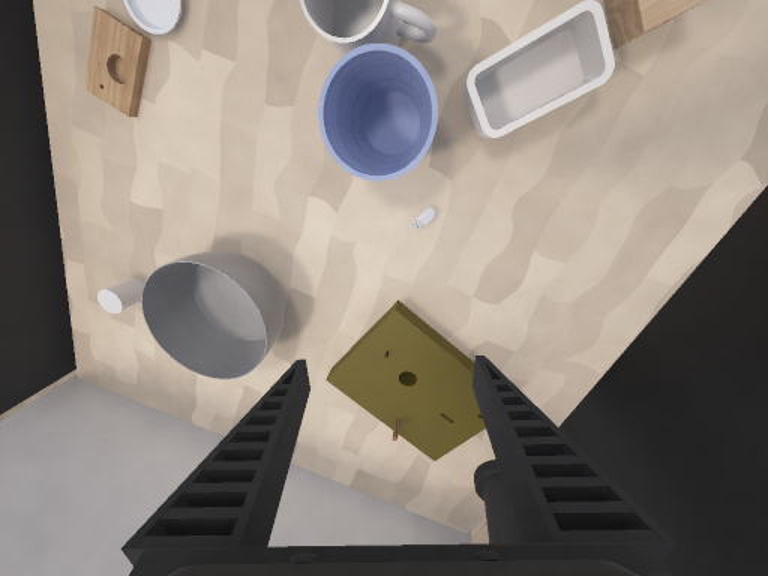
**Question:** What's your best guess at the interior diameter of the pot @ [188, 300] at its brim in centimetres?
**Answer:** 16.2 cm

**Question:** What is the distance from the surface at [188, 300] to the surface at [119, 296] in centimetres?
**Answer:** 8.5 cm

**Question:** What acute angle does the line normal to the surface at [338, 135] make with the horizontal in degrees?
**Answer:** 9°

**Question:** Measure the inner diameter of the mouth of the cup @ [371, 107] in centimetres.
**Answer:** 8.8 cm

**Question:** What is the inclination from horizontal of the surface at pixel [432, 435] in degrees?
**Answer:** 0°

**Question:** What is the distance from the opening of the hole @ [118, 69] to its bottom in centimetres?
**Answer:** 1.0 cm

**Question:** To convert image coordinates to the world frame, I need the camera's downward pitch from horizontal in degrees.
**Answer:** 64°

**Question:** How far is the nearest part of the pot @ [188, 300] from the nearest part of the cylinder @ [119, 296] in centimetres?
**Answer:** 6.8 cm

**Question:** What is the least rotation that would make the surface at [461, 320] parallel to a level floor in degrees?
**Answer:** 0°

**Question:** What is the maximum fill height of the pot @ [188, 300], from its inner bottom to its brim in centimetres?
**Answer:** 7.3 cm

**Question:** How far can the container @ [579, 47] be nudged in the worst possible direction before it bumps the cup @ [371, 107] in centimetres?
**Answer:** 3.2 cm

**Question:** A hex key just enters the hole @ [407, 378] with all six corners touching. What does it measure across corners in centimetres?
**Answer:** 2.5 cm

